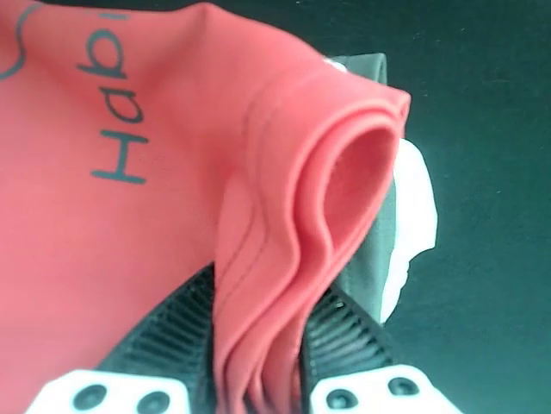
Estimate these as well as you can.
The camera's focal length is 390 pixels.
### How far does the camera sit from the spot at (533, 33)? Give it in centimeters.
28.0 cm

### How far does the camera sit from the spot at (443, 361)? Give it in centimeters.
24.4 cm

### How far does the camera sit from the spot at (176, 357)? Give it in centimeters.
8.6 cm

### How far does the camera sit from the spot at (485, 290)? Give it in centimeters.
25.6 cm

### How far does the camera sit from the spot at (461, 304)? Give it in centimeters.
25.0 cm

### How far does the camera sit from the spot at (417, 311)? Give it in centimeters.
24.0 cm

